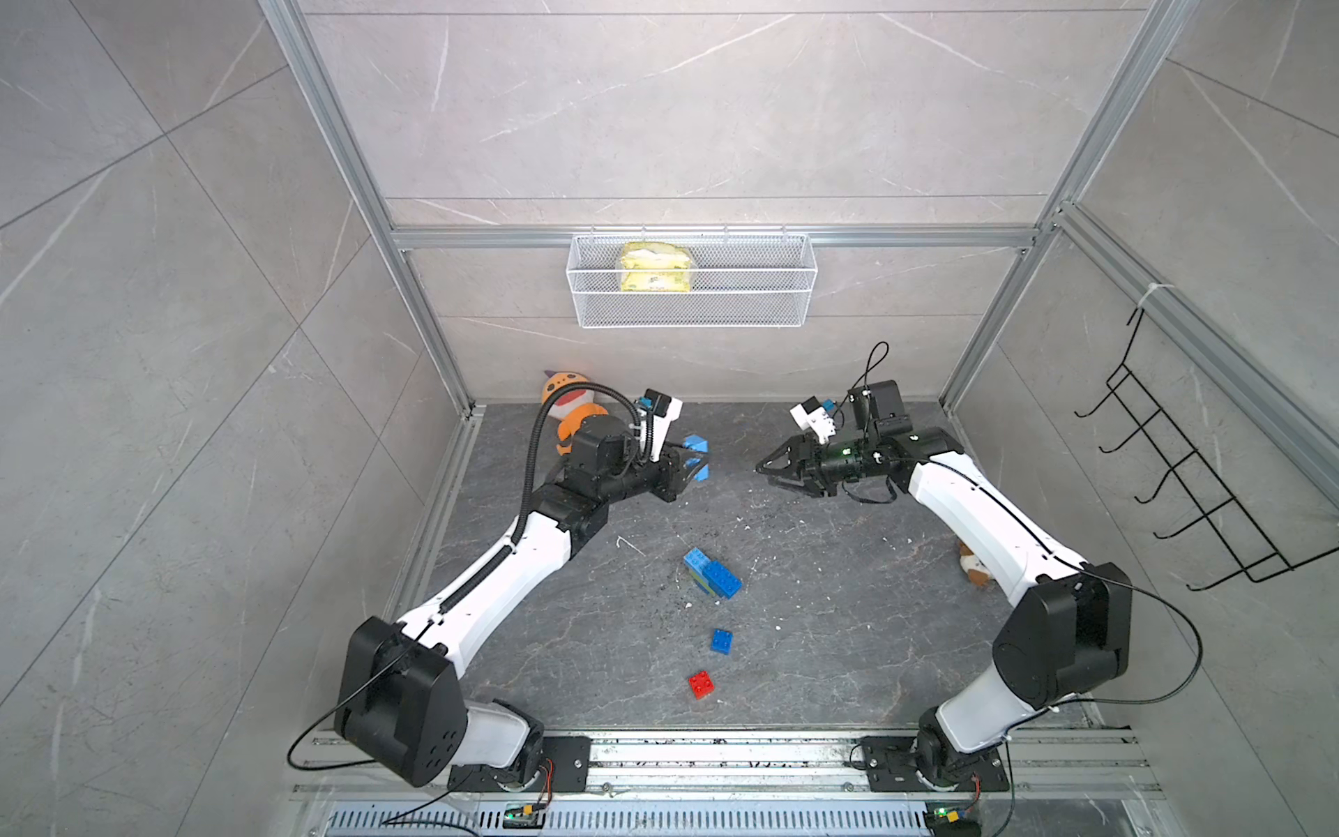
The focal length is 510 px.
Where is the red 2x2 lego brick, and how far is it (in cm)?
(701, 683), 81.2 cm
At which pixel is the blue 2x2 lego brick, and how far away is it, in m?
(722, 642), 0.849 m
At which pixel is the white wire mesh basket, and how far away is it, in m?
(643, 282), 0.883 m
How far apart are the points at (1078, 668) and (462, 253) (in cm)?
109.8
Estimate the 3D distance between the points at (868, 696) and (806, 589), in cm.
19.5
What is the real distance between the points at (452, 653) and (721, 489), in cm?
70.2
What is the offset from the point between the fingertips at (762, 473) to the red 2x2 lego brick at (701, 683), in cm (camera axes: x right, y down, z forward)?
-9.5, 33.6, 1.5
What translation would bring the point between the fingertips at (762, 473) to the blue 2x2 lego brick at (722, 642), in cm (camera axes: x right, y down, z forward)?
-5.9, 28.4, 5.2
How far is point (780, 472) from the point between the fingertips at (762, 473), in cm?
5.8
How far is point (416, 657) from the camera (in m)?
0.445
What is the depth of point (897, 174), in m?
0.867
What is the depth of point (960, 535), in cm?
55.2
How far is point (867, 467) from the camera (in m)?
0.695
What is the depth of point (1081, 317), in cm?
87.4
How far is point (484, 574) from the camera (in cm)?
49.4
